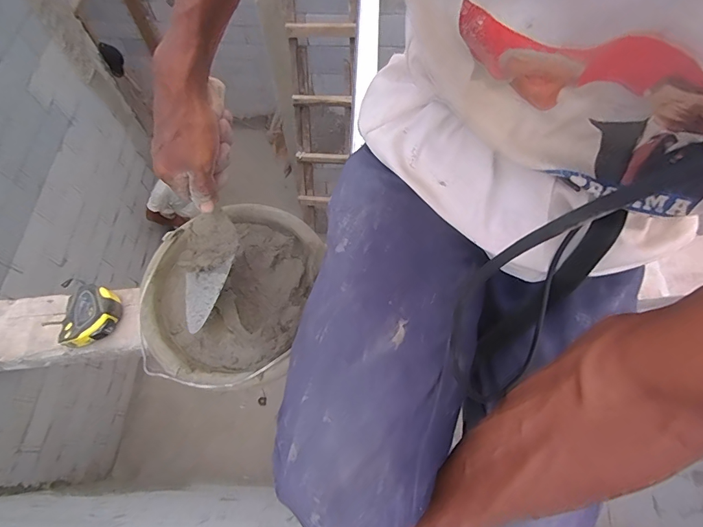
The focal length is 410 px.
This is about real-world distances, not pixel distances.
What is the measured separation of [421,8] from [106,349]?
0.68 meters

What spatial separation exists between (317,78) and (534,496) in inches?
98.77

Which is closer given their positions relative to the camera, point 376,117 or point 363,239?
point 363,239

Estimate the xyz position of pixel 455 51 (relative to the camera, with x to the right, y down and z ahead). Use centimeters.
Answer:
(7.6, -15.7, 29.9)

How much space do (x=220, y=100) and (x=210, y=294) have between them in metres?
0.22

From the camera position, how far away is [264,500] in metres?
2.27

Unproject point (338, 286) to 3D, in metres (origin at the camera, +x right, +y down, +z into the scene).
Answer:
(-0.011, 0.020, 0.347)

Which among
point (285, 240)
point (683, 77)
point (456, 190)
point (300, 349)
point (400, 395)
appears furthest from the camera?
point (285, 240)

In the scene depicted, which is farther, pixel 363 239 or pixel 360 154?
pixel 360 154

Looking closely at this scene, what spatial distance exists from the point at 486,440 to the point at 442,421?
3.4 cm

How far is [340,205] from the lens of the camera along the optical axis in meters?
0.41

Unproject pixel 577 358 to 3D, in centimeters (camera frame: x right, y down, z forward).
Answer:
(14.6, 6.1, 26.2)

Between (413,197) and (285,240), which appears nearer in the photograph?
(413,197)

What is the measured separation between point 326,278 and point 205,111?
20.4 centimetres

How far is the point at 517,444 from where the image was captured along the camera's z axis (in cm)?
28.3

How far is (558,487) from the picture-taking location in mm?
260

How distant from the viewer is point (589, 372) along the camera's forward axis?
0.832 ft

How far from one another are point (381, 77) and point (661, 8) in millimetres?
282

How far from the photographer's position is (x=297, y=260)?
558 millimetres

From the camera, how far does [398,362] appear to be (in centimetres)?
30.9

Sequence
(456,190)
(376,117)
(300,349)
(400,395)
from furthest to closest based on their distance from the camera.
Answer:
(376,117)
(456,190)
(300,349)
(400,395)

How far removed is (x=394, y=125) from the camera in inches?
15.79

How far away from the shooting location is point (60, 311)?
0.69 metres
